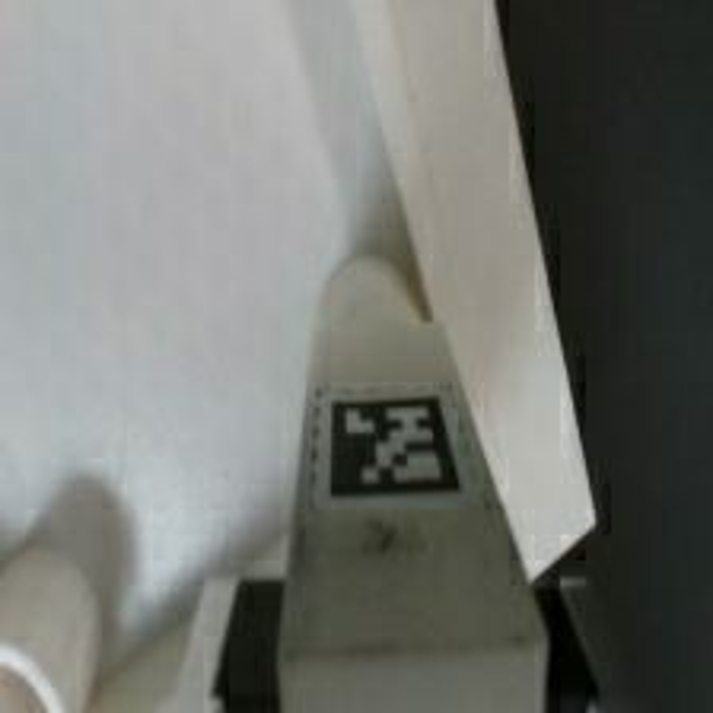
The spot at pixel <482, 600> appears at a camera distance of 6 centimeters.
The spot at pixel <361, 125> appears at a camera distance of 14 centimeters.
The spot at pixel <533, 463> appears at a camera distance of 13 centimeters.
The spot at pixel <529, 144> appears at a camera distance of 14 centimeters.
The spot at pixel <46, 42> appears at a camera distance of 13 centimeters.
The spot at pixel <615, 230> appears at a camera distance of 15 centimeters.
